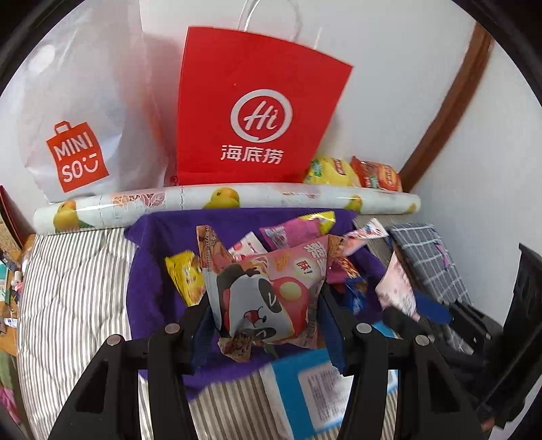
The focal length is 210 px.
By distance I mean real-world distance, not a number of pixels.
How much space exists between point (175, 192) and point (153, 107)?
137mm

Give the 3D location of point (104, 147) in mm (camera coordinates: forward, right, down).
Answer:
(181, -201, -109)

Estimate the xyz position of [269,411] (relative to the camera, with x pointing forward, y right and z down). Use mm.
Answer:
(166, 2, 192)

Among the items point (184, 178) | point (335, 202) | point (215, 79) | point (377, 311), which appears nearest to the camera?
point (215, 79)

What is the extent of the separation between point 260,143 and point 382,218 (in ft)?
1.12

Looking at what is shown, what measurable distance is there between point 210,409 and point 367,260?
30.0 cm

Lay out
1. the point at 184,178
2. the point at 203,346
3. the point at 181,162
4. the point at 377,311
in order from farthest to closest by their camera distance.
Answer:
the point at 184,178, the point at 181,162, the point at 377,311, the point at 203,346

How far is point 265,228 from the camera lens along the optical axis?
29.3 cm

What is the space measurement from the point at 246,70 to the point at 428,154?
24.88 inches

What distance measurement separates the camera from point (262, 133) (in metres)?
0.27

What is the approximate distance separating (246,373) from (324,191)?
298mm

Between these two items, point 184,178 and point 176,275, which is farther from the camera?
point 184,178

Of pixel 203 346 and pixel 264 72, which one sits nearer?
pixel 203 346

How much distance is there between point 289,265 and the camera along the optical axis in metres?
0.10

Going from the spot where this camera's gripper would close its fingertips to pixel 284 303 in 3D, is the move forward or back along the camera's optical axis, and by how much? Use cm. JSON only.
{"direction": "back", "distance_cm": 4.7}

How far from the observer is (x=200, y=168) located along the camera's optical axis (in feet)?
0.98

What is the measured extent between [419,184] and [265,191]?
606 mm

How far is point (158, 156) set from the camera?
0.27 metres

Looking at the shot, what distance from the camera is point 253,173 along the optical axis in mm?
330

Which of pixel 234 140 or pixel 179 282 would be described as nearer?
pixel 179 282

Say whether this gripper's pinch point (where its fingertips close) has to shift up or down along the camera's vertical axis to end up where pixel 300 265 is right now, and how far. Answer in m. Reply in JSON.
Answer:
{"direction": "up", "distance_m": 0.019}

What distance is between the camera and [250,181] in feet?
1.12

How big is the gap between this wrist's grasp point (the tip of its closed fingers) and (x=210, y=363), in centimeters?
11.0

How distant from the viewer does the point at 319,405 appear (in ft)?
0.44

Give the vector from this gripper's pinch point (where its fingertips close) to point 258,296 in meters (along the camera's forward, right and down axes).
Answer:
(-0.053, -0.003, -0.011)

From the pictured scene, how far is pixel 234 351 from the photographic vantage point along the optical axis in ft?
0.29

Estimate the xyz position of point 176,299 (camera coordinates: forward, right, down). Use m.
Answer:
(0.217, -0.105, 0.074)
